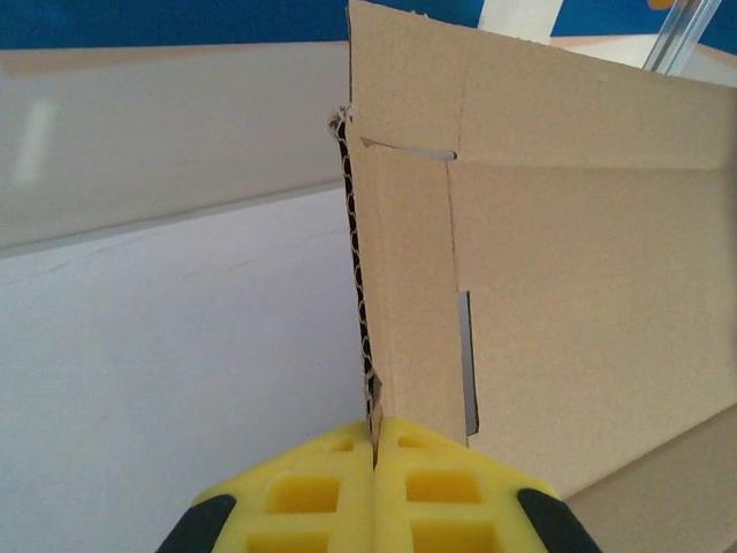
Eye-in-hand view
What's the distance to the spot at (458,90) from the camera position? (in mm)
163

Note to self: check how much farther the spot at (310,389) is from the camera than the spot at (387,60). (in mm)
132

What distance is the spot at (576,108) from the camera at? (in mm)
196

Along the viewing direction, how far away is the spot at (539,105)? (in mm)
185

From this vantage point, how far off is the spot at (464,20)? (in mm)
457

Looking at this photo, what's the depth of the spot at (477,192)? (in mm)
177

